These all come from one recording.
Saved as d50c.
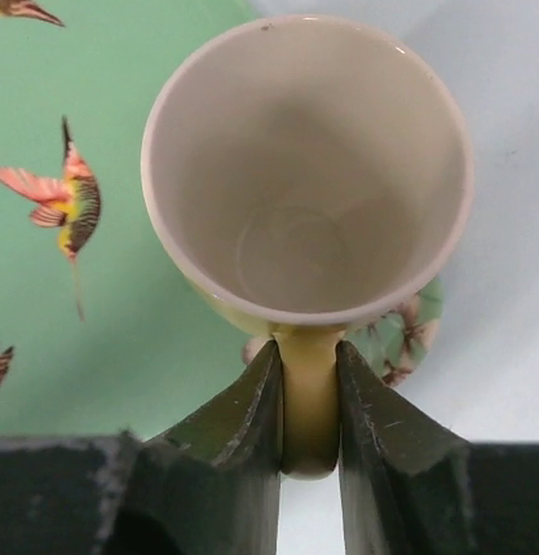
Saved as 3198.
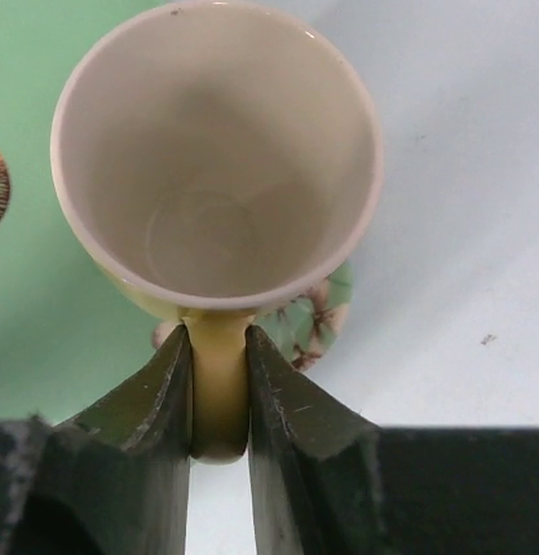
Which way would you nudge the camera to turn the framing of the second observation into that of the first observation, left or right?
left
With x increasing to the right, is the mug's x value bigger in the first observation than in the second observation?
yes
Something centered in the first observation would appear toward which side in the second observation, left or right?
left
